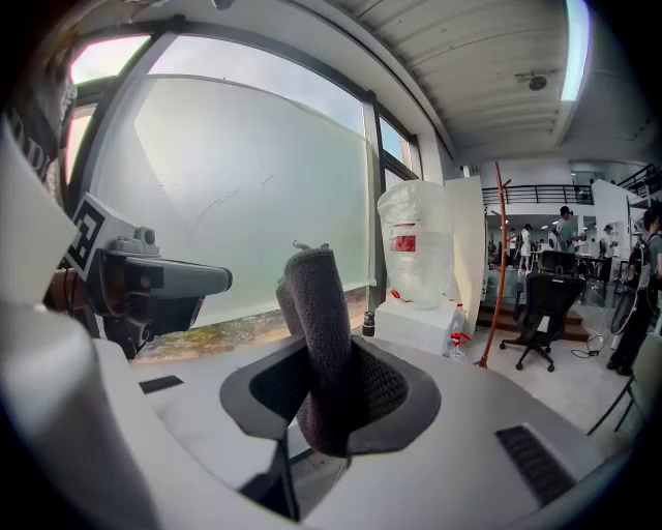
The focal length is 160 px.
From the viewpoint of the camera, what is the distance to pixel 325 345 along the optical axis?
0.09 m

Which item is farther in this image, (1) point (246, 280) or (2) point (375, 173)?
(2) point (375, 173)

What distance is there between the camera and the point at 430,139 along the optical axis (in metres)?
1.50

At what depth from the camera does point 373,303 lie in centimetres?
123.3

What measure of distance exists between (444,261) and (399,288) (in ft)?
0.65

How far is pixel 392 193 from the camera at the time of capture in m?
0.56

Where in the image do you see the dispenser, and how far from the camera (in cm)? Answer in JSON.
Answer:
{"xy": [420, 278], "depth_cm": 51.7}

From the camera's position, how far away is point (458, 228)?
1.45 metres

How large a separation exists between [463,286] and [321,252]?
6.573ft

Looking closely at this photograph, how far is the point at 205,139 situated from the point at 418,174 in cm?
211.0

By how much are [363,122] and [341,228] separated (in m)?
1.07

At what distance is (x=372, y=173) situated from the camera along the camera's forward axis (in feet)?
3.76

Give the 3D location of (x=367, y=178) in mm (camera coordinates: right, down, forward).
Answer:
(290, -673, 1183)

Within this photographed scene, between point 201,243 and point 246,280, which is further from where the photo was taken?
point 246,280

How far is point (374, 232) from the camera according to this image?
3.868 feet

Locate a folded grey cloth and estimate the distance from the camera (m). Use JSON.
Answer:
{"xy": [319, 342], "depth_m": 0.087}

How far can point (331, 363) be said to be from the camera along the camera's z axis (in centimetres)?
8.7

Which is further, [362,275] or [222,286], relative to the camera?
[362,275]

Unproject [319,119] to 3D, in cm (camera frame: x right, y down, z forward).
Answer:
(-9.0, -96.1, 85.2)
